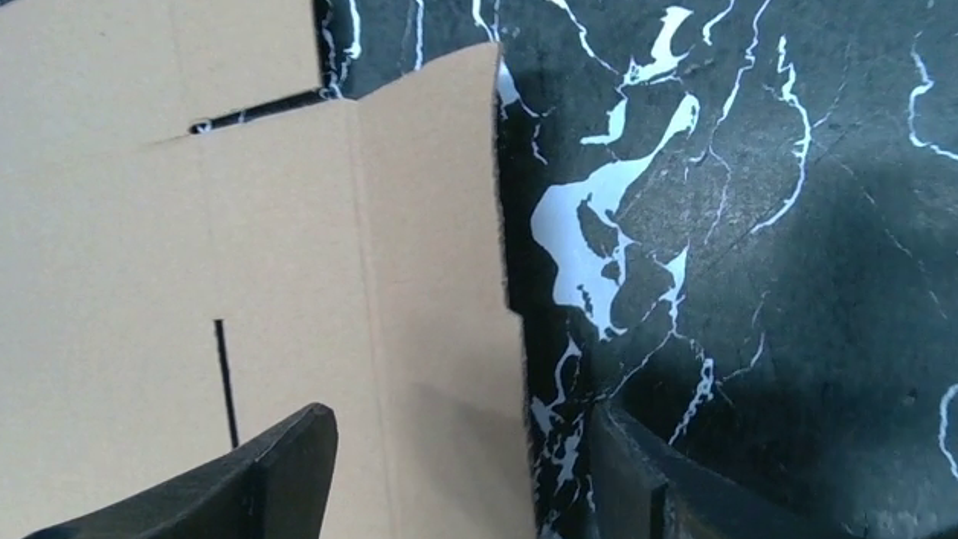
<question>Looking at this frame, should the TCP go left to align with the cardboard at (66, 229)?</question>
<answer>Yes.</answer>
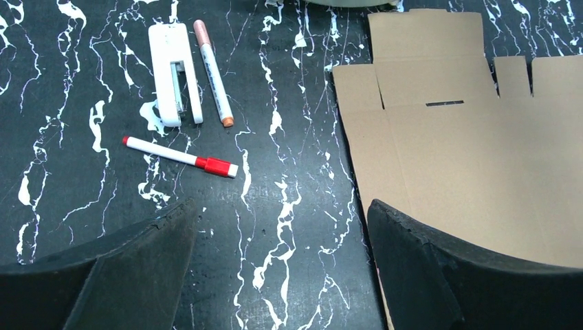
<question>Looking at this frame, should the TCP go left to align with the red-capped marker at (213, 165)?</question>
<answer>Yes.</answer>
